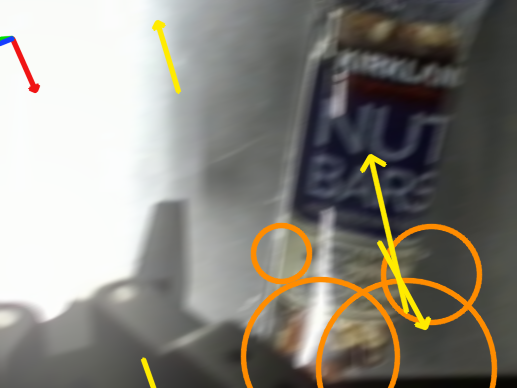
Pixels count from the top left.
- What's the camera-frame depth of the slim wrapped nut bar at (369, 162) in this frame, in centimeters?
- About 15.9 cm.
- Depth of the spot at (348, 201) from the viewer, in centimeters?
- About 16.3 cm.
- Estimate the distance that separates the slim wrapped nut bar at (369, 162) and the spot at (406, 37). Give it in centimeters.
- About 3.0 cm.
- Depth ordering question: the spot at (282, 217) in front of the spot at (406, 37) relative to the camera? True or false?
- False.
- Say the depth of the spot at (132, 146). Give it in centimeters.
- About 17.8 cm.
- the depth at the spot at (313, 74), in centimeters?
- About 16.1 cm.
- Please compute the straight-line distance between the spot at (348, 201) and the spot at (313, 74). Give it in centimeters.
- About 3.2 cm.
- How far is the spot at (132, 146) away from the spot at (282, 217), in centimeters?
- About 4.5 cm.
